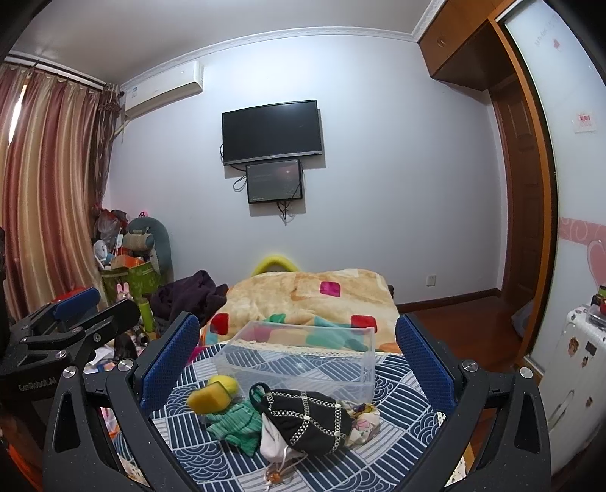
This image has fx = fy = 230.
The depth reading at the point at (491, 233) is 5 ft.
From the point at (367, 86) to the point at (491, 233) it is 6 ft.
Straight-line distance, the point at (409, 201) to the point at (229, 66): 6 ft.
